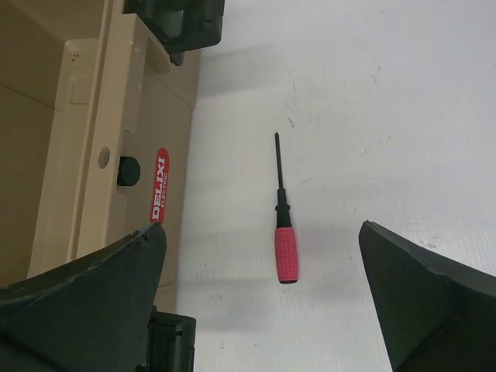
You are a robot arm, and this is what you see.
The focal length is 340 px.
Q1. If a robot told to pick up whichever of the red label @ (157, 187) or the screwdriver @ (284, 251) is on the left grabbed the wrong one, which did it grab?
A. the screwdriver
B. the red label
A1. A

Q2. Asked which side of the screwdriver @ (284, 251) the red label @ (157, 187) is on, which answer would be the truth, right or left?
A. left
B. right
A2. A

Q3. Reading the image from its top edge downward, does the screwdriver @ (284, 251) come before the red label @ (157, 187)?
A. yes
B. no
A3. B

